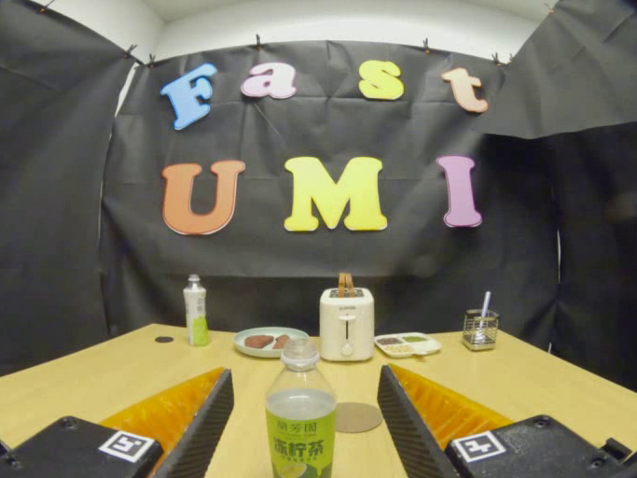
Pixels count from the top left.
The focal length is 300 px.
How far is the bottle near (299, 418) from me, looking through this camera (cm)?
18.1 cm

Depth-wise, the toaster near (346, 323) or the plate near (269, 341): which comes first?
the toaster

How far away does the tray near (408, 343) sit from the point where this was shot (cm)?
69.4 cm

